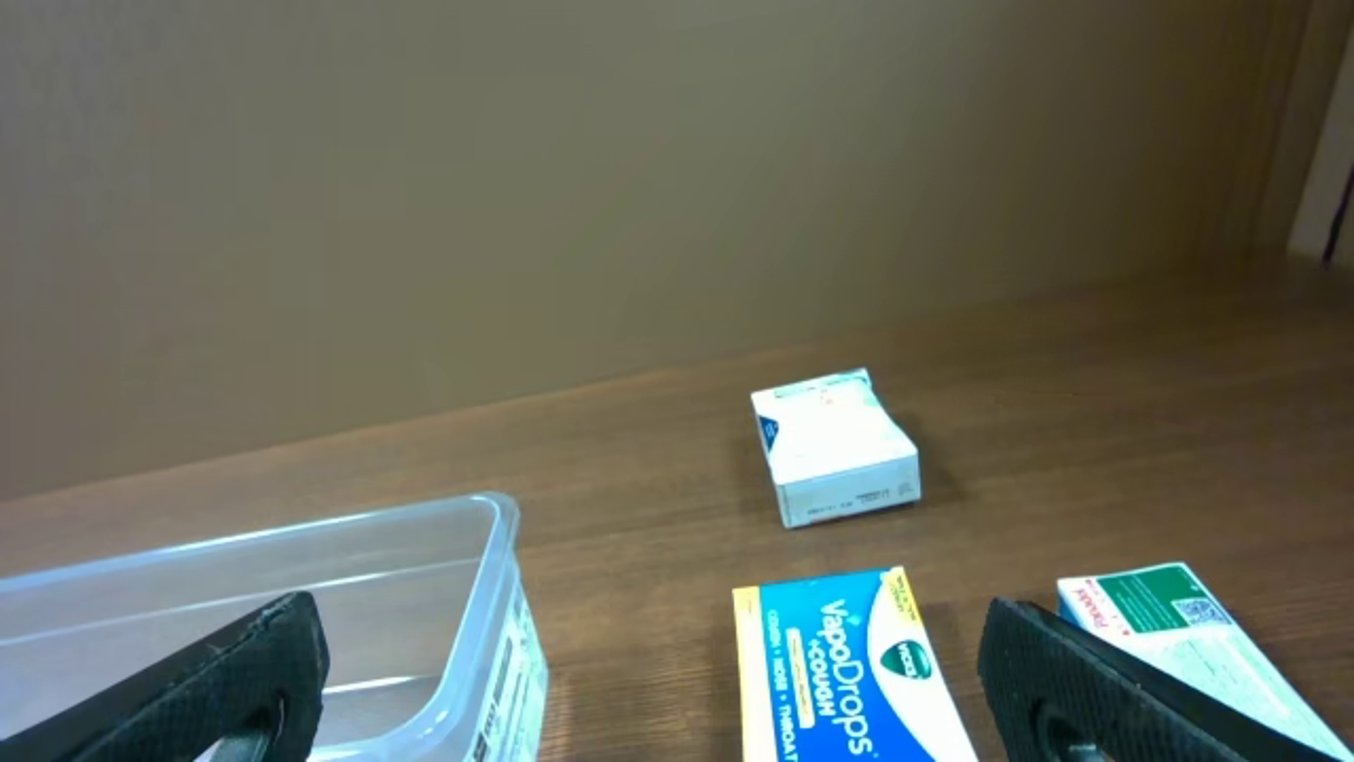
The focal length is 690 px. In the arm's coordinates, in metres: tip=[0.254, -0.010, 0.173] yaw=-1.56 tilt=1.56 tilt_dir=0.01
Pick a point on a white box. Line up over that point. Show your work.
White box: at (838, 449)
Spot straight below the gripper: below the image
Error right in the image ≈ 0.067 m
Error up in the image ≈ 0.269 m
Image right, in the arm's axes = (cos(yaw), sin(yaw)) = (cos(-1.56), sin(-1.56)) = (0.011, -1.000)
Image up, in the arm's axes = (-sin(yaw), cos(yaw)) = (1.000, 0.011)
Move = error right × image right + error up × image up = 0.067 × (0.011, -1.000) + 0.269 × (1.000, 0.011) = (0.270, -0.064) m
Goal = tip + move = (0.254, -0.010) + (0.270, -0.064) = (0.524, -0.074) m
Distance to move = √(0.270² + (-0.064)²) = 0.277 m
Already lined up (within 0.02 m)? 0.277 ≥ 0.02, so no
